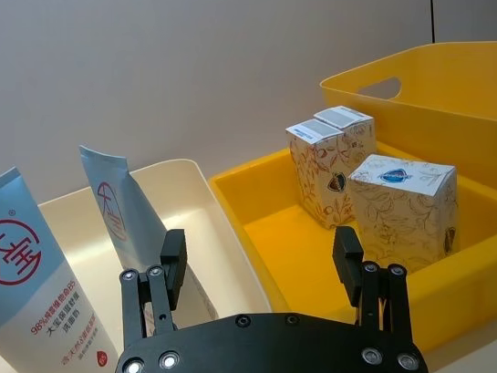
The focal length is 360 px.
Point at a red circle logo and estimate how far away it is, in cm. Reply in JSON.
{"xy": [6, 250], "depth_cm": 20.1}
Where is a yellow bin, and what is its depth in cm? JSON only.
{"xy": [469, 288], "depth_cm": 21.6}
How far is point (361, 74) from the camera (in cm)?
48.0
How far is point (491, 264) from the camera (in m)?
0.200
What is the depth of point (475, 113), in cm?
47.5
